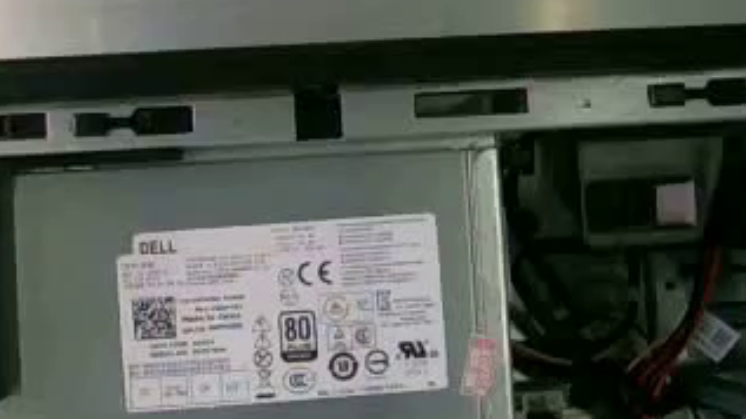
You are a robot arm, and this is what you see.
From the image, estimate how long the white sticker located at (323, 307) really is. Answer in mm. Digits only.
76
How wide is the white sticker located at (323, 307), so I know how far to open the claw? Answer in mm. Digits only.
43
